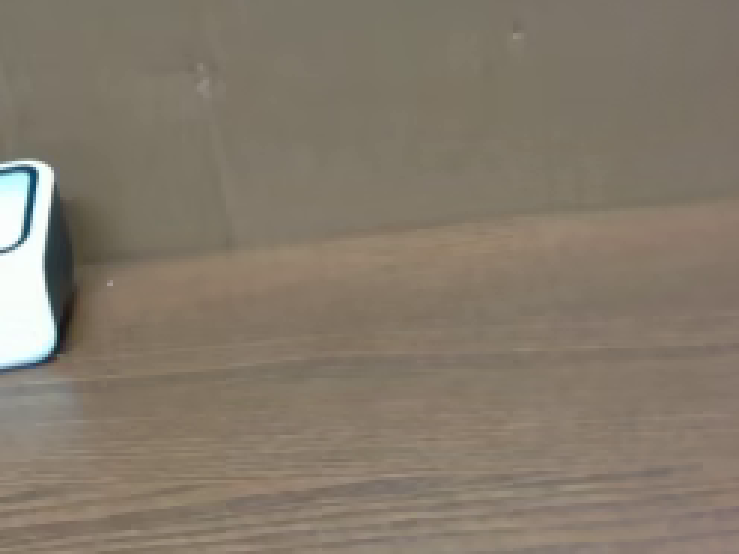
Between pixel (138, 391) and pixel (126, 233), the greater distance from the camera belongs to pixel (126, 233).
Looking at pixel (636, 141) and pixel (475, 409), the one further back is pixel (636, 141).
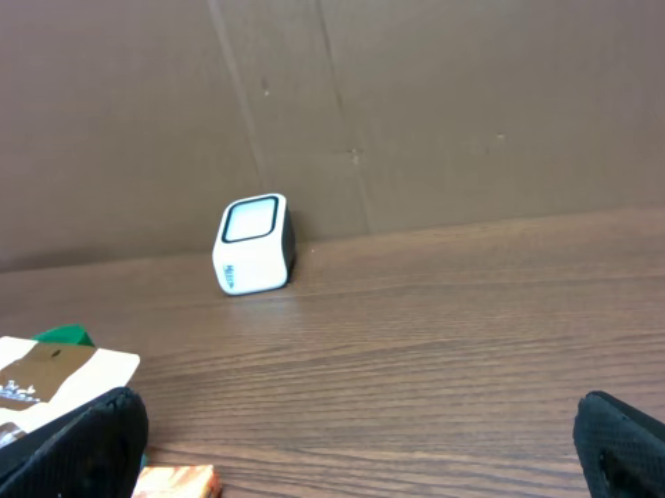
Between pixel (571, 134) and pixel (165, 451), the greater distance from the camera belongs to pixel (571, 134).
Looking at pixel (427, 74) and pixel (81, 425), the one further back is pixel (427, 74).
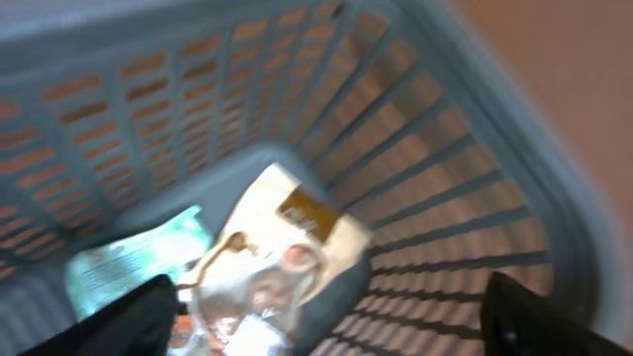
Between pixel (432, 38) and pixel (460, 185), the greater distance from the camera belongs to pixel (460, 185).
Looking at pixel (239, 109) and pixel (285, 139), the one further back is pixel (285, 139).
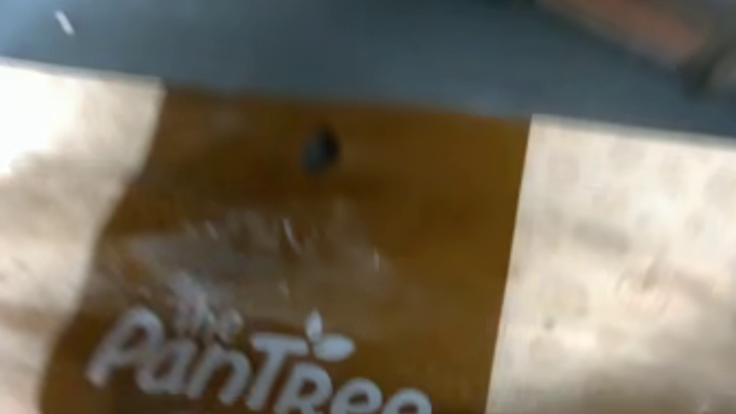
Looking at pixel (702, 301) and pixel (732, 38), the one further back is pixel (702, 301).
